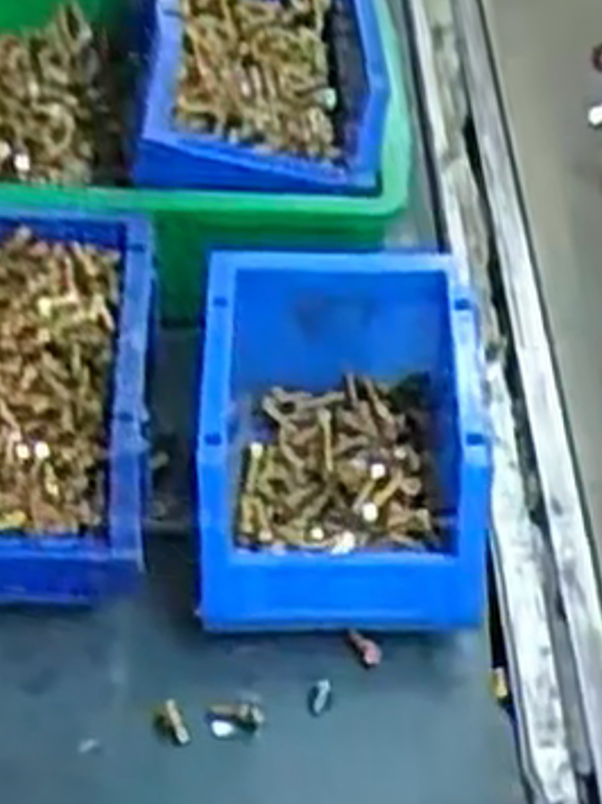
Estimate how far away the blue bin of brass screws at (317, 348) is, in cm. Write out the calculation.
Edge pixels: (345, 252), (345, 631)
Physical size ≈ 15.1 cm
Apparent size = 631 - 252 = 379 px
Focal length ≈ 1640 px
Depth = focal length · physical size / apparent size = 1640 · 15.1 / 379 = 65.3 cm
